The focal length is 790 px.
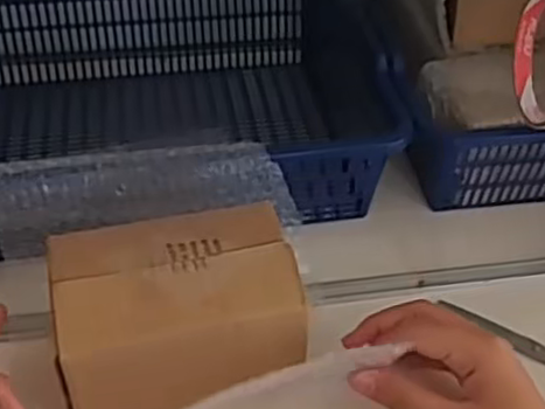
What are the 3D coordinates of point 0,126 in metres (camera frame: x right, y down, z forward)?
(-0.226, -0.066, 0.678)

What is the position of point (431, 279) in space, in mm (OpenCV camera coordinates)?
(113, 53, 557)

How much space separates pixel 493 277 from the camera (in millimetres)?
551

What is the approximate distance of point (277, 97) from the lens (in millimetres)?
716

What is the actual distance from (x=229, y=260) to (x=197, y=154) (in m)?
0.098

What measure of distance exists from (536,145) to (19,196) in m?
0.347

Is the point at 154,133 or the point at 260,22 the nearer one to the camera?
the point at 154,133

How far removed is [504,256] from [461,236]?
3.5cm

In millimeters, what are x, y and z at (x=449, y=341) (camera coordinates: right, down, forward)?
(96, 73, 422)

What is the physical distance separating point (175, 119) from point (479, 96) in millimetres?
266

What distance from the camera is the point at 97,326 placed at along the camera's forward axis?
0.414 meters

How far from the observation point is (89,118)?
0.692m

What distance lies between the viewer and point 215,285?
431 mm

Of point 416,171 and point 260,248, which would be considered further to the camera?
point 416,171

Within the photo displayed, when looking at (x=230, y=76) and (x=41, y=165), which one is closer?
(x=41, y=165)

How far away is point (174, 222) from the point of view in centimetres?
45.7

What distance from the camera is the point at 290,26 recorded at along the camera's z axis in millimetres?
744

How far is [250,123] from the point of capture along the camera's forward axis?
68.4cm

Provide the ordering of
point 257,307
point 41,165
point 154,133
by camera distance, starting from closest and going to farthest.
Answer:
point 257,307
point 41,165
point 154,133

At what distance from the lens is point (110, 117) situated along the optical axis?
0.696m

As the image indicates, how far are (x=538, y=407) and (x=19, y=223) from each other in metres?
0.326

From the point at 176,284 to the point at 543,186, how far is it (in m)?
0.286

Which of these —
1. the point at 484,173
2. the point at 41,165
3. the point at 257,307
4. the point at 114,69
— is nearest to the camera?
the point at 257,307
